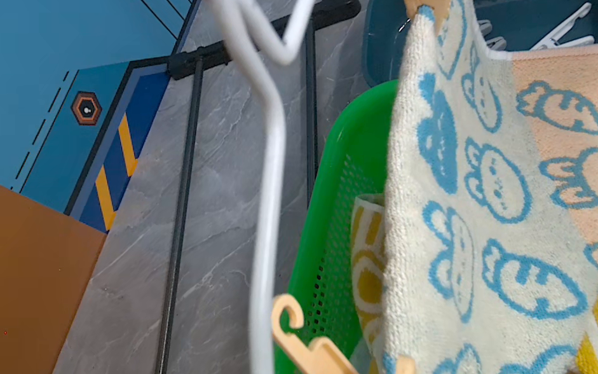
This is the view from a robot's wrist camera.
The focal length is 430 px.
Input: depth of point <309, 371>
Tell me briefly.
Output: About 127 millimetres.
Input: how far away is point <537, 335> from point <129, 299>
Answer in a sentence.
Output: They're about 478 millimetres apart.
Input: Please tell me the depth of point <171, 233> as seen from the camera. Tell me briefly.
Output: Roughly 565 millimetres.
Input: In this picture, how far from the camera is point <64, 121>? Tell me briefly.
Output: 546 millimetres, roughly.
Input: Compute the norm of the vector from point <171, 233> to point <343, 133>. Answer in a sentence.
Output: It's about 290 millimetres.
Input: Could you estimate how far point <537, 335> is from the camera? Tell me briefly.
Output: Around 227 millimetres.
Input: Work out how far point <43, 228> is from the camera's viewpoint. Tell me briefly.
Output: Estimated at 531 millimetres.
